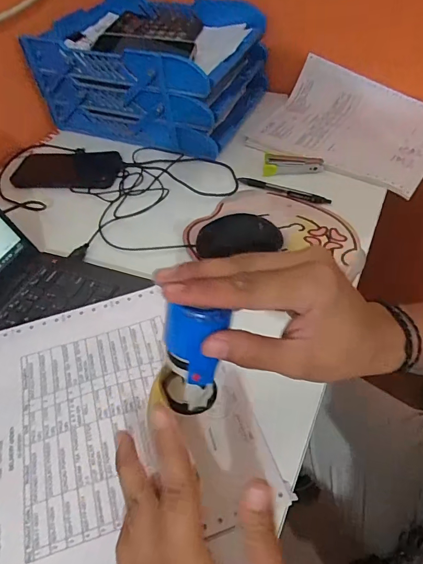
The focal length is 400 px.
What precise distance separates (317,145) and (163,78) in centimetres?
26.4

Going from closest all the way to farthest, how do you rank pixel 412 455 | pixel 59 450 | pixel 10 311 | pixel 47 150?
pixel 59 450, pixel 10 311, pixel 412 455, pixel 47 150

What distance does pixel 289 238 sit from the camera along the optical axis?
0.513 metres

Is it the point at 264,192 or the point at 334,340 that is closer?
the point at 334,340

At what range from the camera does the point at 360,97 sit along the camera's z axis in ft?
2.287

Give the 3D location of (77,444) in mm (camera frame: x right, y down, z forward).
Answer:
(-113, 137, 343)

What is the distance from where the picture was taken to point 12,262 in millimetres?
495

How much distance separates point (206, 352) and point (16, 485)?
0.664 feet

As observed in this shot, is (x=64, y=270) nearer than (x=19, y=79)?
Yes

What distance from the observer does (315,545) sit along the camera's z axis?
0.870 metres

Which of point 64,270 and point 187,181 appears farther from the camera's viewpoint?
point 187,181

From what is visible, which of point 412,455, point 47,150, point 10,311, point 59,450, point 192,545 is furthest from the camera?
point 47,150

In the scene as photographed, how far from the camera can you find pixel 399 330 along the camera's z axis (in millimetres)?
299

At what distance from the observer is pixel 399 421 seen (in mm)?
547

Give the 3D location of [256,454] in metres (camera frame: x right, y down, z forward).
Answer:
(0.039, 0.148, 0.342)

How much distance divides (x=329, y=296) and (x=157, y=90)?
49.3 cm

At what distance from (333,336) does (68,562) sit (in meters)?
0.249

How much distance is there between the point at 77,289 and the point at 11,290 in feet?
0.253

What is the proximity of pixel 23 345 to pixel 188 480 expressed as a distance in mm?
244

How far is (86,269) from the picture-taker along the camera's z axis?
489 millimetres

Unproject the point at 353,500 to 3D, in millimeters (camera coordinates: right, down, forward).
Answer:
(190, 293, 532)

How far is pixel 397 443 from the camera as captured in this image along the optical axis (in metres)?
0.534

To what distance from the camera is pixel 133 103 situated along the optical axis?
2.114ft
